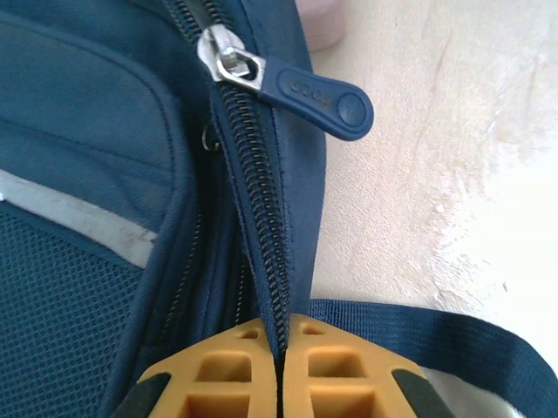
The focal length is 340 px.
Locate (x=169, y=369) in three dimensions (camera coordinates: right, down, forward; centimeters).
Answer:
(-2.0, 3.1, 6.4)

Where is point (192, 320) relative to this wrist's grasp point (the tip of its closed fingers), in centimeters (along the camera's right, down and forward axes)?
(-2.5, 0.0, 0.6)

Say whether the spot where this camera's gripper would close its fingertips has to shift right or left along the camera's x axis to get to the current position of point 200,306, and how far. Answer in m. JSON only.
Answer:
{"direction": "left", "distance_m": 0.023}

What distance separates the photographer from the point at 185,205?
0.304ft

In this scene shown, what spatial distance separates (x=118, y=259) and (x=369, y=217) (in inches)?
4.44

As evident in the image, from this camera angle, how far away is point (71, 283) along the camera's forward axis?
3.75 inches

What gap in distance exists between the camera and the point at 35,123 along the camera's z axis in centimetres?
10.7

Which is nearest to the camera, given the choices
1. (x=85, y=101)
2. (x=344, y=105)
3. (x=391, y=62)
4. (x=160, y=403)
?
(x=160, y=403)

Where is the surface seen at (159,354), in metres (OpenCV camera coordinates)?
(-0.032, 0.041, 0.092)

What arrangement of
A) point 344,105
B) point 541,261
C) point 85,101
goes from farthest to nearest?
1. point 541,261
2. point 85,101
3. point 344,105

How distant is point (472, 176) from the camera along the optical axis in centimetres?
16.0

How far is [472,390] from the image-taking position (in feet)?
0.45

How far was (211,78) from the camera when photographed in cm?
7.3

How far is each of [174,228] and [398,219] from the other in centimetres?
11.0

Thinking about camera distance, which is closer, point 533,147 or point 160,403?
point 160,403

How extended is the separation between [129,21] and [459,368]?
0.17 metres

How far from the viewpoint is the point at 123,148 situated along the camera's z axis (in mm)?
97

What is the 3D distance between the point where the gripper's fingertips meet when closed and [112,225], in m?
0.06

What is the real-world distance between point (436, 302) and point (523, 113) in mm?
102

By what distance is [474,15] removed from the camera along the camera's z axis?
0.18 m

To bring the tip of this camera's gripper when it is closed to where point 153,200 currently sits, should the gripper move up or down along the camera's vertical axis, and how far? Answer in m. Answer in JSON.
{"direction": "up", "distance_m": 0.036}

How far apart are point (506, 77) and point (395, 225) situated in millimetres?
96

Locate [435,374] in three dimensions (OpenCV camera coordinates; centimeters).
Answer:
(6.7, 7.0, 14.0)

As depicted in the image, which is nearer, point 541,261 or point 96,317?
point 96,317

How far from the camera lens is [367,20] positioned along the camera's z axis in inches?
7.49

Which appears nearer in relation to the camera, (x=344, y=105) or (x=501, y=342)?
(x=344, y=105)

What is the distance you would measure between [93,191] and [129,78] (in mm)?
35
